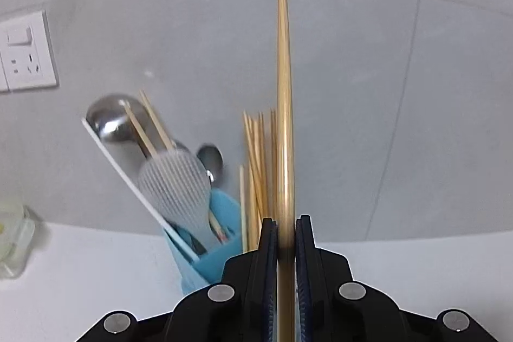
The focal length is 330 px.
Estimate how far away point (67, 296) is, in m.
0.352
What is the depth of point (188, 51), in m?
0.309
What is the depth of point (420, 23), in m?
0.292
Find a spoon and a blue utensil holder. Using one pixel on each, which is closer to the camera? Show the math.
Spoon: pixel (209, 155), depth ≈ 34.0 cm
Blue utensil holder: pixel (200, 272), depth ≈ 28.5 cm
Comparison: 28.5 < 34.0
Closer to the camera: blue utensil holder
